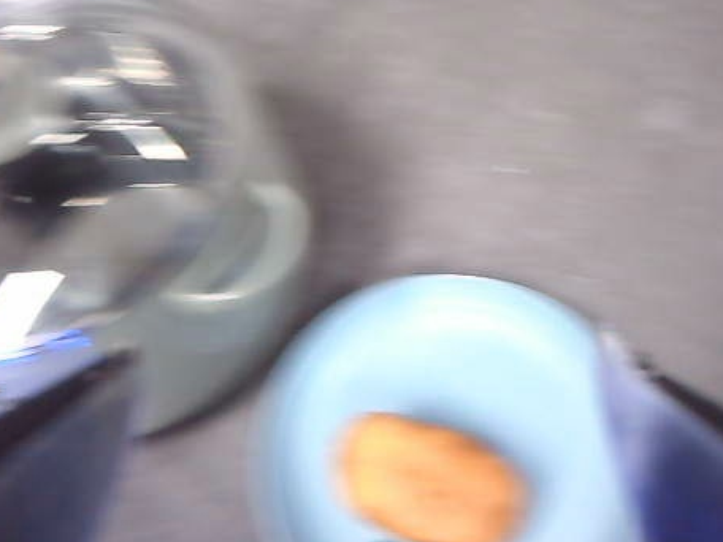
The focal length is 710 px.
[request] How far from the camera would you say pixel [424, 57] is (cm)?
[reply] ~53.5 cm
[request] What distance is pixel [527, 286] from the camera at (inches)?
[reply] ~17.0 in
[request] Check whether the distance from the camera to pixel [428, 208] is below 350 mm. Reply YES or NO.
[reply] NO
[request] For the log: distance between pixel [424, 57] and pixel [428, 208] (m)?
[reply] ~0.138 m
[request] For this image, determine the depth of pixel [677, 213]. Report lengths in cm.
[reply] ~43.9 cm
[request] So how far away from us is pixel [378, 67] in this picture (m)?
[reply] ~0.538 m
